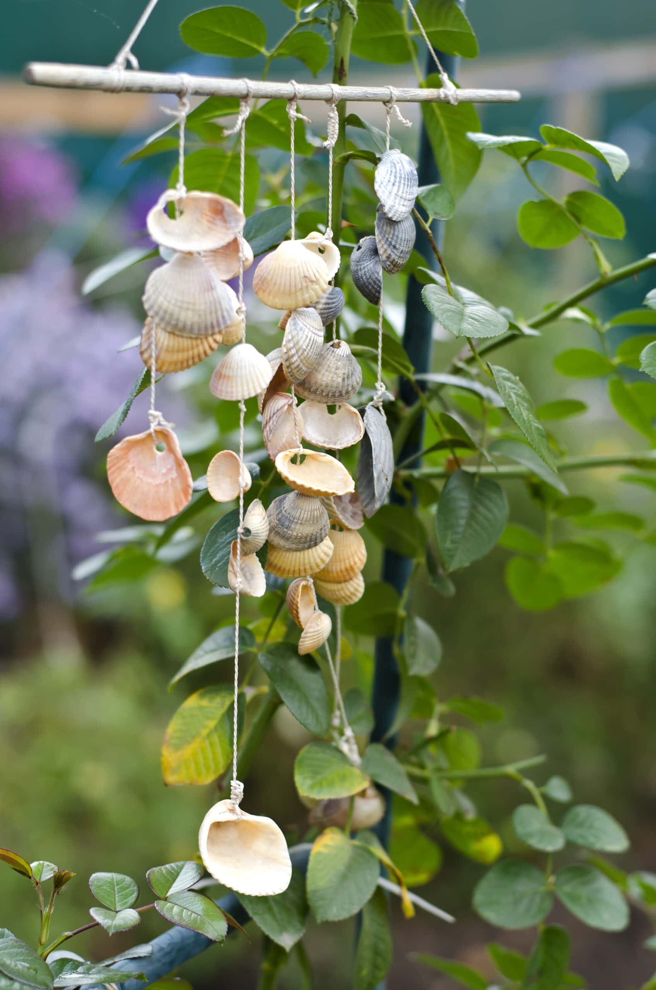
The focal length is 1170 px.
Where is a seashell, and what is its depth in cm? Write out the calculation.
Position in the image: (374, 461)
Opposite edges: (369, 518), (374, 406)
Size in pixels = sqrt((374 - 369)^2 + (518 - 406)^2) = 112 px
True size: about 3.8 cm
Depth = focal length * true size / size in pixels = 1170 * 3.8 / 112 = 39.7 cm
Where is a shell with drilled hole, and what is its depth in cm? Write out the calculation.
Position in the image: (244, 850)
Opposite edges: (205, 815), (286, 889)
Size in pixels = sqrt((286 - 205)^2 + (889 - 815)^2) = 110 px
True size: about 3.5 cm
Depth = focal length * true size / size in pixels = 1170 * 3.5 / 110 = 37.2 cm
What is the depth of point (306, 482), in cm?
37.1
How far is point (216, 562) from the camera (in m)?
0.387
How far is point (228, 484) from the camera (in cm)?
37.5
